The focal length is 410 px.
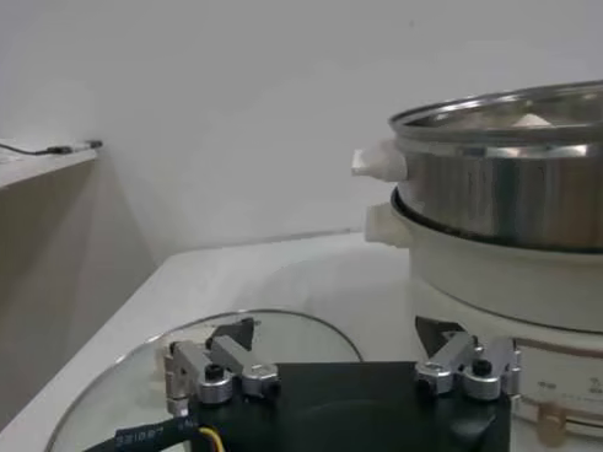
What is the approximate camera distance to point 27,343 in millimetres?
918

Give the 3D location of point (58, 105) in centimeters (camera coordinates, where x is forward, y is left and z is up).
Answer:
(72.5, 43.0, 21.3)

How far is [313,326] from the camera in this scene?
0.465 metres

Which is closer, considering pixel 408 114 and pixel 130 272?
pixel 408 114

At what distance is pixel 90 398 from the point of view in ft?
1.335

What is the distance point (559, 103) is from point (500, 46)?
8.57 inches

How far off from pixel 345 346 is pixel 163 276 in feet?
1.253

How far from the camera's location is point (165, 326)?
52.5 cm

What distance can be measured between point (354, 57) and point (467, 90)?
7.38 inches

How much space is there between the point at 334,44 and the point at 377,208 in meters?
0.360

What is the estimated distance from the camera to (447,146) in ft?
0.902

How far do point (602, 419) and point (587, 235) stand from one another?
0.131 m

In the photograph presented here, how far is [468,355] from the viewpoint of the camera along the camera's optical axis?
174mm

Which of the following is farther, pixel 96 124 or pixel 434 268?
pixel 96 124

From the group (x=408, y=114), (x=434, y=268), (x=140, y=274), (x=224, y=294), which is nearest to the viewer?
(x=434, y=268)

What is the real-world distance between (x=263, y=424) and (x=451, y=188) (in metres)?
0.206

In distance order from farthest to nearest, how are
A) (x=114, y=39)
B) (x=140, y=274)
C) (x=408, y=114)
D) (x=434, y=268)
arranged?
(x=140, y=274) > (x=114, y=39) > (x=408, y=114) > (x=434, y=268)

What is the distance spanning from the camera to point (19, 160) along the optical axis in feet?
2.198

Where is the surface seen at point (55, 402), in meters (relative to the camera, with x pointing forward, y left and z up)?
(0.415, 0.252, -0.181)

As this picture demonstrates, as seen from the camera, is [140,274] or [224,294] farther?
[140,274]

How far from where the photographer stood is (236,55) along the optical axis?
0.663m

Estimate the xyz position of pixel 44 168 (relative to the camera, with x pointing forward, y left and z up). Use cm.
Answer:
(61.8, 38.7, 8.6)

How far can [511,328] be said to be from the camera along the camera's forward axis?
277mm
